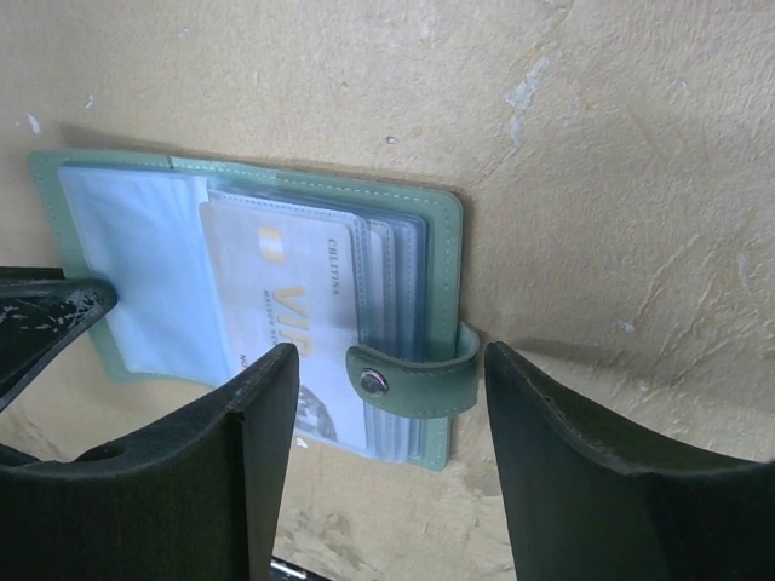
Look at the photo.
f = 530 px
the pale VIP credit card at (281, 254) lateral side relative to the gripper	left
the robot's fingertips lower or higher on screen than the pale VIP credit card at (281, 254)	lower
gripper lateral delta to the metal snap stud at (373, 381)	left: 0.2 in
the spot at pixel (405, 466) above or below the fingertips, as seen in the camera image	below
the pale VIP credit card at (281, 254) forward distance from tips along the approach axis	1.2 in
